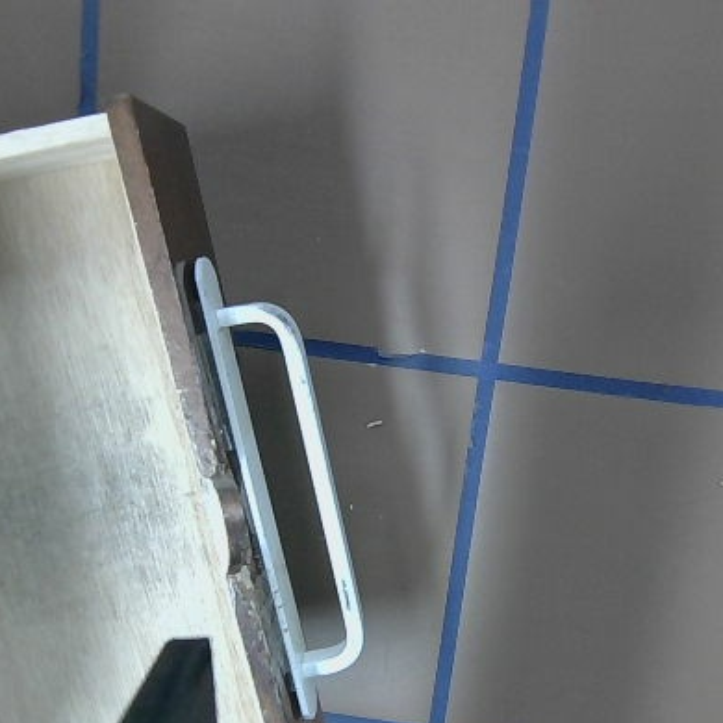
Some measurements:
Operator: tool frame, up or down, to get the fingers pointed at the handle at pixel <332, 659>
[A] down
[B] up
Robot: A
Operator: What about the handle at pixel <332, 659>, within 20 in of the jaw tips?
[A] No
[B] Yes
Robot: B
